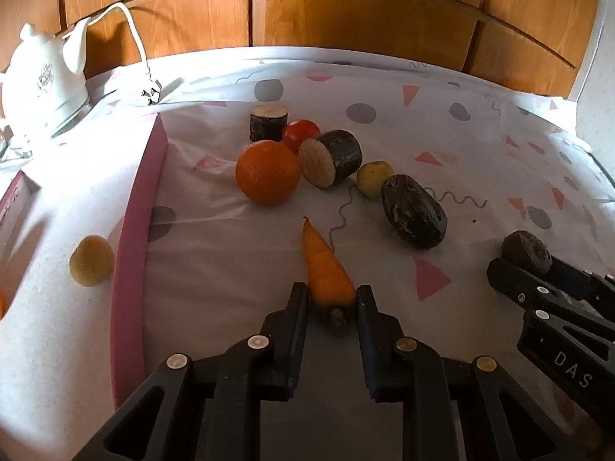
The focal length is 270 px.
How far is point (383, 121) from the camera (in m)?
0.257
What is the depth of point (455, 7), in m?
0.312
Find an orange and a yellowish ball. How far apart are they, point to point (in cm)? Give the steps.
Orange: at (268, 171), depth ~ 14.4 cm
Yellowish ball: at (372, 175), depth ~ 16.8 cm
Gap across the image ~ 6.1 cm
Depth gap = 16.8 - 14.4 = 2.4 cm
Straight-line distance = sqrt(gap across the image**2 + depth gap**2) = sqrt(6.1**2 + 2.4**2) = 6.6 cm
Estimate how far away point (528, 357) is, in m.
0.076
